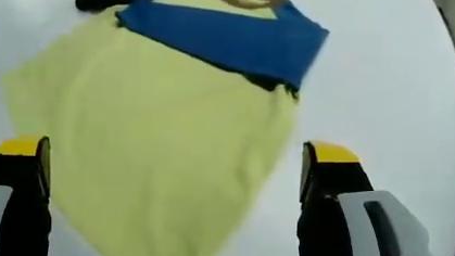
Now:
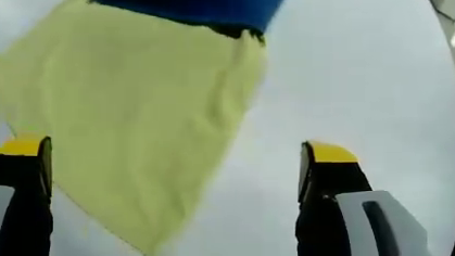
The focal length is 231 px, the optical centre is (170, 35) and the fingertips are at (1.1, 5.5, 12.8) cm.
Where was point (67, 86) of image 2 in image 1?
[88, 117]
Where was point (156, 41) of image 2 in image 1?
[187, 81]
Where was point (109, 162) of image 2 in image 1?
[127, 208]
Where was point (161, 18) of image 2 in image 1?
[193, 57]
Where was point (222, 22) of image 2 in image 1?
[257, 72]
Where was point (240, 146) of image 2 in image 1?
[262, 207]
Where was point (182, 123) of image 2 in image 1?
[207, 175]
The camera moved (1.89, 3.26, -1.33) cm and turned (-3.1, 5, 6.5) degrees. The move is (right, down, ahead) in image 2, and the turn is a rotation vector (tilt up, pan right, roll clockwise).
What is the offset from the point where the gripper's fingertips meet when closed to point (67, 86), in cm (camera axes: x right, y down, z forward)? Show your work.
Same point in image 1: (88, 117)
Lens distortion: too large to triangulate
Estimated depth ≈ 23.7 cm
Right of the camera ≈ -11.6 cm
Down from the camera ≈ 5.7 cm
From the fingertips = (right, down, depth) - fingertips = (-11.6, 5.7, 23.7) - (1.1, 5.5, 12.8) = (-12.7, 0.2, 10.9) cm
If I closed now, would that point be between the fingertips? no
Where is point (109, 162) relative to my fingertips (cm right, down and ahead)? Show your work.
Same point in image 1: (127, 208)
Lens distortion: too large to triangulate
Estimated depth ≈ 16.6 cm
Right of the camera ≈ -5.1 cm
Down from the camera ≈ 10.5 cm
From the fingertips = (right, down, depth) - fingertips = (-5.1, 10.5, 16.6) - (1.1, 5.5, 12.8) = (-6.2, 5.0, 3.8) cm
If I closed now, would that point be between the fingertips? no
